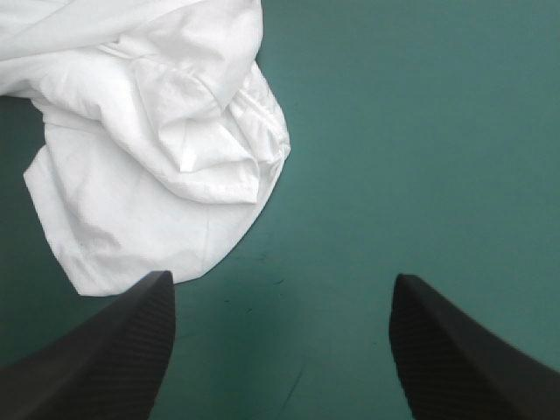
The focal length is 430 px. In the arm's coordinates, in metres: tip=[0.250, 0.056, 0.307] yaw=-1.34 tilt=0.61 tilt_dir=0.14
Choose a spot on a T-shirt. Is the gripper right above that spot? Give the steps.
T-shirt: pixel (148, 139)
Going straight down, the gripper lands at: (260, 299)
Error right in the image ~ -0.094 m
Error up in the image ~ 0.122 m
Image right, in the arm's axes = (cos(yaw), sin(yaw)) = (cos(-1.34), sin(-1.34)) = (0.229, -0.973)
Image up, in the arm's axes = (-sin(yaw), cos(yaw)) = (0.973, 0.229)
Move = error right * image right + error up * image up = -0.094 * (0.229, -0.973) + 0.122 * (0.973, 0.229) = (0.097, 0.119) m
Target = tip + move = (0.250, 0.056) + (0.097, 0.119) = (0.347, 0.175) m
Length of the move = sqrt(0.097**2 + 0.119**2) = 0.154 m
Lined up (within 0.02 m)? 0.154 >= 0.02, so no
